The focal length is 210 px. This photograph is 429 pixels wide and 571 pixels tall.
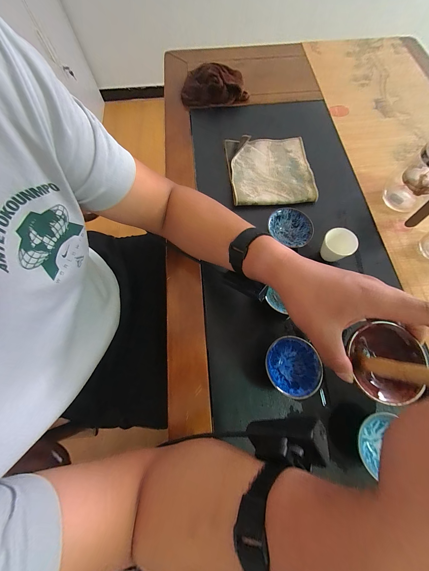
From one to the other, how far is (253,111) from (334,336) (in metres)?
0.624

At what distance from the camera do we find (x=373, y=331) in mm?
245

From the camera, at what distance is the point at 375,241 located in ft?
1.406

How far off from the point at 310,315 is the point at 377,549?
0.512 ft

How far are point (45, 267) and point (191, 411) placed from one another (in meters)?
0.274

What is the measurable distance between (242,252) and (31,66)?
0.817 ft

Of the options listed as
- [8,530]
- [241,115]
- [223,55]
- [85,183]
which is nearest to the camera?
[8,530]

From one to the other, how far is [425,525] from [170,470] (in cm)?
20.4

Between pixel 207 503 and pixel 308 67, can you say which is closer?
pixel 207 503

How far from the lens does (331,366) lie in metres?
0.220

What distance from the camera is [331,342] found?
0.700 feet

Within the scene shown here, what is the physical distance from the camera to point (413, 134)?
50.1cm

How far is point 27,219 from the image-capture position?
0.205 m

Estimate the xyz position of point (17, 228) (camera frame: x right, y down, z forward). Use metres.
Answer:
(-0.188, -0.054, 0.200)

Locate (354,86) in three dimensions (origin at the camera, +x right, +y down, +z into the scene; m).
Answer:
(0.382, -0.546, 0.576)

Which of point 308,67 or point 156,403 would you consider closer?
point 156,403

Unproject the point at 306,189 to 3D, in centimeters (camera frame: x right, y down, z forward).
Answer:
(19.8, -20.6, 45.3)

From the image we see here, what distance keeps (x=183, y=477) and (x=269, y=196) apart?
1.566 ft

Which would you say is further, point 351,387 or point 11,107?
point 351,387

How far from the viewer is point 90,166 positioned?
23.0 centimetres

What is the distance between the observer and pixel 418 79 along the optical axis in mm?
573

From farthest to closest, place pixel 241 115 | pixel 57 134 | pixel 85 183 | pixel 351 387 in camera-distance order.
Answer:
pixel 241 115 > pixel 351 387 > pixel 85 183 > pixel 57 134

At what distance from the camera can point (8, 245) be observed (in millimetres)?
197
